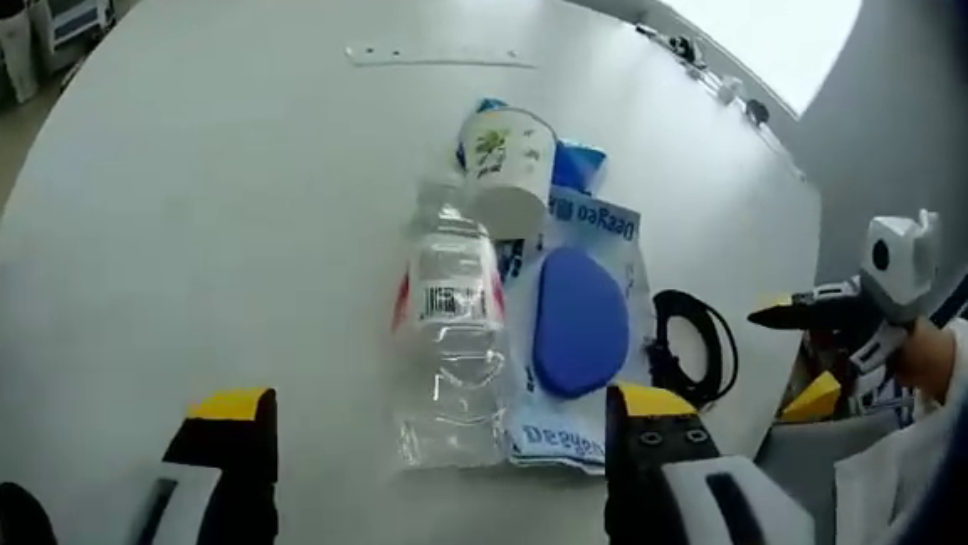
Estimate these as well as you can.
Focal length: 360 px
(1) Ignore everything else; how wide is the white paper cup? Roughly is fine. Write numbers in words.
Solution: Six centimetres
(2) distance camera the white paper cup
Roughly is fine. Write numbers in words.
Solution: Twenty-three centimetres
